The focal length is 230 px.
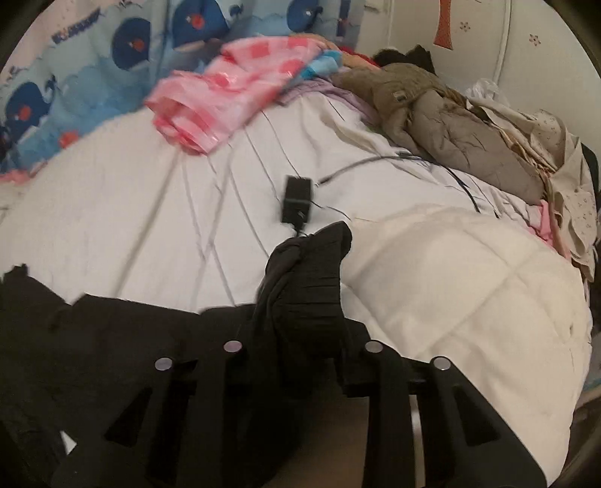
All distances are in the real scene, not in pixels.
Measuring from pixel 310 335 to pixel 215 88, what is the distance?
1.762 feet

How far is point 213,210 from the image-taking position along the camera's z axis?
30.3 cm

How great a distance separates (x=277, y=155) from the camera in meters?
0.363

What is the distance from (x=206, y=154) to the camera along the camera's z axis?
383mm

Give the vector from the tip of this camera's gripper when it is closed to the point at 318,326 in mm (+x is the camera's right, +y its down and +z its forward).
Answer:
(6, -5, -45)

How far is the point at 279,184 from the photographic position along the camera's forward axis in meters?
0.326

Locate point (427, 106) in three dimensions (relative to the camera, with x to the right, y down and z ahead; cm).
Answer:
(24.5, -26.3, 33.4)

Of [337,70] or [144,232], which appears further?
[337,70]

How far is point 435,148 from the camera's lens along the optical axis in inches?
13.76

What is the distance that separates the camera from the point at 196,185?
13.25 inches

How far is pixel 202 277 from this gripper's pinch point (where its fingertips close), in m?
0.156

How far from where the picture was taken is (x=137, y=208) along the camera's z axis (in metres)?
0.295

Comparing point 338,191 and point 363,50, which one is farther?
point 363,50

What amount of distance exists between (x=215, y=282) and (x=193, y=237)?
0.078m

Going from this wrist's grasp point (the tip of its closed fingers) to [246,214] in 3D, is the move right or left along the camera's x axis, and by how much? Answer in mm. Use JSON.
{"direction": "left", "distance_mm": 70}

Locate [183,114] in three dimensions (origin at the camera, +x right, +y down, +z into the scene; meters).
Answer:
(-0.229, -0.255, 0.359)

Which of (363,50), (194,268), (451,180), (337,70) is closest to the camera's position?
(194,268)

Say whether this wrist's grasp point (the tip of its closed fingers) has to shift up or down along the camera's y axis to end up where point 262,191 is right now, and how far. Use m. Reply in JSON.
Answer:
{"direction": "up", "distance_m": 0.112}

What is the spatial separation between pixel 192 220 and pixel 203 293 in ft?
0.377

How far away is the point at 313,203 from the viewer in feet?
0.968

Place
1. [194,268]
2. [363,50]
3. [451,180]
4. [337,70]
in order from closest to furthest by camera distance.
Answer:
[194,268] → [451,180] → [337,70] → [363,50]

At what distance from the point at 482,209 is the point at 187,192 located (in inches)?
18.96

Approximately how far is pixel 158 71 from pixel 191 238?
1.820 feet

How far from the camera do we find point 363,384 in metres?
0.063

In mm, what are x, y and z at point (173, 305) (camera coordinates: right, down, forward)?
(-136, 66, 215)

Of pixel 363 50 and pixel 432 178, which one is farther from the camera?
pixel 363 50

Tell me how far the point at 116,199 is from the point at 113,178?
81mm
